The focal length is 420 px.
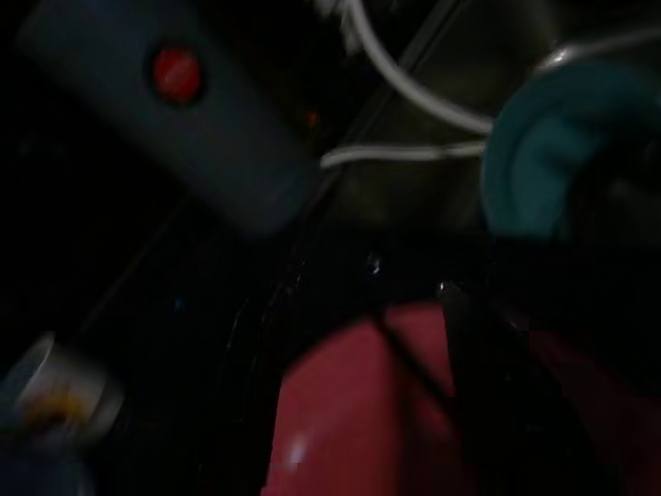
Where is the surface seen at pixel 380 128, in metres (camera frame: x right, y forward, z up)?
(0.048, 0.446, 0.126)

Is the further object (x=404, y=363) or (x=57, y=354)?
(x=57, y=354)

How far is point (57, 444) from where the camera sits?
0.337 m

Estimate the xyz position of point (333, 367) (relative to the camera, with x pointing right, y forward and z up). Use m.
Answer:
(-0.001, 0.221, -0.064)

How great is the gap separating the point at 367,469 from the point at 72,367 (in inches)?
11.80

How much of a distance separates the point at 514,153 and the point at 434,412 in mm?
254

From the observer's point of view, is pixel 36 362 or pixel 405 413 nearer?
pixel 405 413

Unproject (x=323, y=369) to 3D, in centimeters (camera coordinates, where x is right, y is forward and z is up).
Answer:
(-0.6, 22.3, -6.6)

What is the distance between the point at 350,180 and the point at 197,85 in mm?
177

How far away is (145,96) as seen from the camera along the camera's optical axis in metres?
0.294

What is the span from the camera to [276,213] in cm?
36.5

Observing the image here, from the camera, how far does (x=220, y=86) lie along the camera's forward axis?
0.319 m

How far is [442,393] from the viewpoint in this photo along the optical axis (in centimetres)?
18.3

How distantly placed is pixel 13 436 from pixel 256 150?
0.295 metres

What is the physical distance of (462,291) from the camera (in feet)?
0.332

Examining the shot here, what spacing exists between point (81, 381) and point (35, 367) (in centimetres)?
3.7

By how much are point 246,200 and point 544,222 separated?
9.76 inches

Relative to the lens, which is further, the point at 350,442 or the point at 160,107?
the point at 160,107

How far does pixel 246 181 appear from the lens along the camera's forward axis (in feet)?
1.134

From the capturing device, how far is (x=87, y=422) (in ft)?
1.155

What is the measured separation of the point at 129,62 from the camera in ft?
0.924
